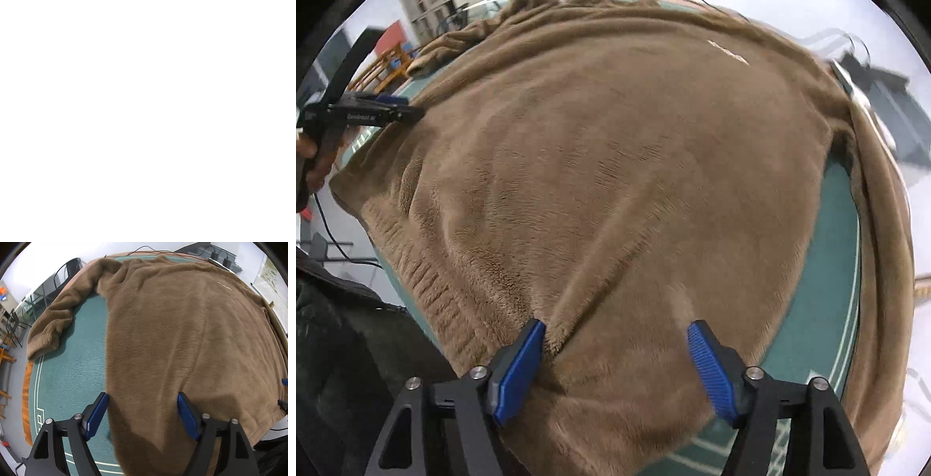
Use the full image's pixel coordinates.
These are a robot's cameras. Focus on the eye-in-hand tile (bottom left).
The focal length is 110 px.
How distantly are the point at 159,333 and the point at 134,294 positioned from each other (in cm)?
9.6

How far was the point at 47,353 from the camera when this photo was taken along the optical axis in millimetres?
160

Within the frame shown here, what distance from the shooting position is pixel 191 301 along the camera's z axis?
0.164 metres

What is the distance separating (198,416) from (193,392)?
46 millimetres

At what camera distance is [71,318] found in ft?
0.580

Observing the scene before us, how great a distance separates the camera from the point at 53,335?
0.144 m

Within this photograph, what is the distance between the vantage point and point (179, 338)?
136 millimetres

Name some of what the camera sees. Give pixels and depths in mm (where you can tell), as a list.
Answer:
- black chair (68, 269)
- brown fleece sweater (180, 328): 141 mm
- green mat (71, 377): 141 mm

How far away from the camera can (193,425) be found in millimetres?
65

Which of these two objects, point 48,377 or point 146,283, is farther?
point 146,283

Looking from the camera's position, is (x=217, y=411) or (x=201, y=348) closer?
(x=217, y=411)

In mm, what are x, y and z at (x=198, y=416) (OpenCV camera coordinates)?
(44, 39, 71)

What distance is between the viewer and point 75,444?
0.137 feet

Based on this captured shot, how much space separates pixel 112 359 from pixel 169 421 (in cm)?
9.8

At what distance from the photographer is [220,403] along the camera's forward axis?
104 millimetres

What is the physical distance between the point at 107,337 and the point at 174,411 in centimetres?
12.5

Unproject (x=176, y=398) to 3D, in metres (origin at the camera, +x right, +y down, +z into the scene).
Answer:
(0.038, 0.036, 0.111)

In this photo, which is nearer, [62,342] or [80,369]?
[80,369]
